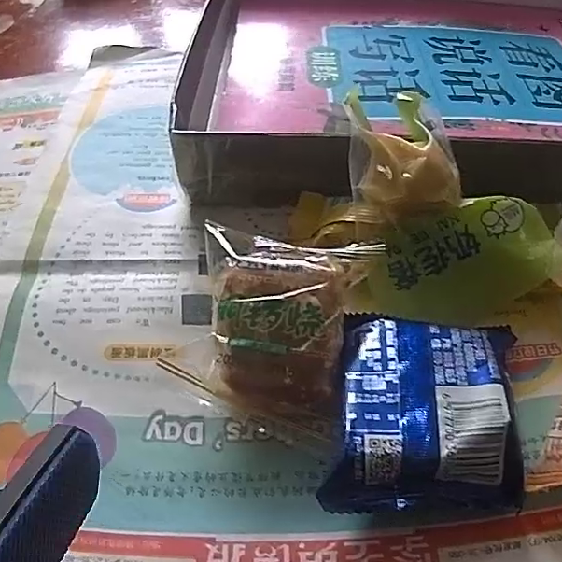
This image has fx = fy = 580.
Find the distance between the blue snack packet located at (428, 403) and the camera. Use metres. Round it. Approximately 0.17 m.
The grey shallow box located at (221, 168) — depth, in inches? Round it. Roughly 9 in.
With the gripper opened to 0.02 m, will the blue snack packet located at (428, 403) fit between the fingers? no
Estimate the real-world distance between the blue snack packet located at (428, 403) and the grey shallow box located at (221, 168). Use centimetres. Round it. The distance is about 13 cm.
